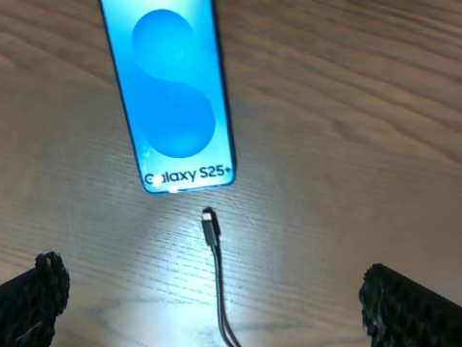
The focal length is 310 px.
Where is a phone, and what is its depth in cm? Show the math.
Location: (161, 30)
Endpoints: (121, 98), (224, 84)
Span in pixels = sqrt((224 - 121)**2 + (98 - 84)**2) = 104 px
True span ~ 7.4 cm
Depth = focal length * true span / span in pixels = 310 * 7.4 / 104 = 22.1 cm
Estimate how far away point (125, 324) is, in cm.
30.4
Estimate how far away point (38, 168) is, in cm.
25.1
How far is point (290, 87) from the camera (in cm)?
22.6
